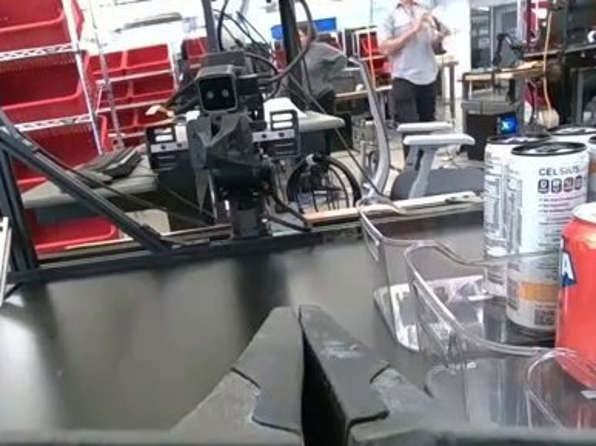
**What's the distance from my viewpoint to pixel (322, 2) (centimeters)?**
468.9 centimeters

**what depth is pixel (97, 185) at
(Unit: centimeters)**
112.8 centimeters

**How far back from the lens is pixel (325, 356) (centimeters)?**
8.1 centimeters

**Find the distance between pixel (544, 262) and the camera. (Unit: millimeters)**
428 millimeters

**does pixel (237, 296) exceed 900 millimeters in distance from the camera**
no

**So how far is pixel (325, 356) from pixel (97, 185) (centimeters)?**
115.3 centimeters

